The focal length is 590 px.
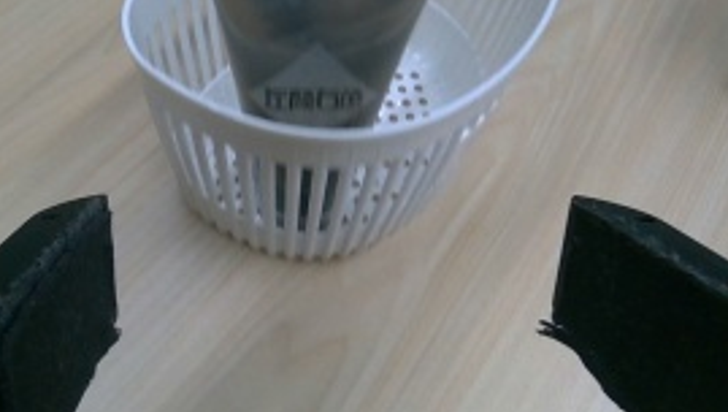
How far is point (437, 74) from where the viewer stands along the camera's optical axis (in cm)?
30.1

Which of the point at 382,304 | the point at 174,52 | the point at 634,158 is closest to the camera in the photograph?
the point at 174,52

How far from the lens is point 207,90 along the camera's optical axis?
246 mm

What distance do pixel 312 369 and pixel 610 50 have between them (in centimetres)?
23.6

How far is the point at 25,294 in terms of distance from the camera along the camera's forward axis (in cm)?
6.6

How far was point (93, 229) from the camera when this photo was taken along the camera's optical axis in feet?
0.282

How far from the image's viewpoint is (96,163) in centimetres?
25.6

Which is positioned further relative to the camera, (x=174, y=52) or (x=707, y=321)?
(x=174, y=52)

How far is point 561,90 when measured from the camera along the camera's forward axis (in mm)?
315

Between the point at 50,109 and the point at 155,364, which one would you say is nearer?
the point at 155,364

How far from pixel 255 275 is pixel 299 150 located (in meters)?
0.094

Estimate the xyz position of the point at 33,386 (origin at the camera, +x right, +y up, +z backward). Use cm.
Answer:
(-4.0, -2.2, -6.7)

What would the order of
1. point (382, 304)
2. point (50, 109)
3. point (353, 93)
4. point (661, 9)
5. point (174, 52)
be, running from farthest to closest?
point (661, 9) > point (50, 109) > point (382, 304) > point (174, 52) > point (353, 93)

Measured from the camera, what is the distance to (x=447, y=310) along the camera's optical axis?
9.77 inches

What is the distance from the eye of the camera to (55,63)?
281mm

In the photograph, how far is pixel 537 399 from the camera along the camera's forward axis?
0.236 meters

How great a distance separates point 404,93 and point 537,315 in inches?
4.75

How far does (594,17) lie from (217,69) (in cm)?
21.9

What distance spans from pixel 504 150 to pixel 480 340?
9.5 cm

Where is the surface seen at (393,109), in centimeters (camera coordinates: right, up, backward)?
(1.3, 4.7, -29.0)

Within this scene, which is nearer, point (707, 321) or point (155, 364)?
point (707, 321)

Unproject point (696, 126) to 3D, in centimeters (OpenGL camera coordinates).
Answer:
(16.4, 4.0, -31.5)

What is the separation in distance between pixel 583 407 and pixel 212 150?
17.0 cm
